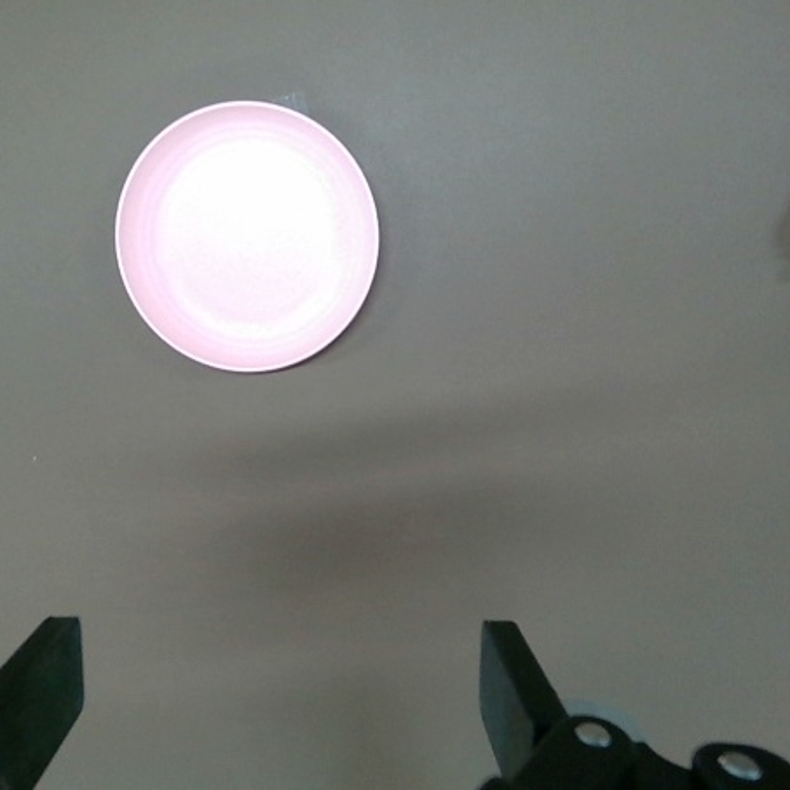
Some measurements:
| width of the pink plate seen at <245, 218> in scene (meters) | 0.193 |
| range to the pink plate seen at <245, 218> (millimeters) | 512 |
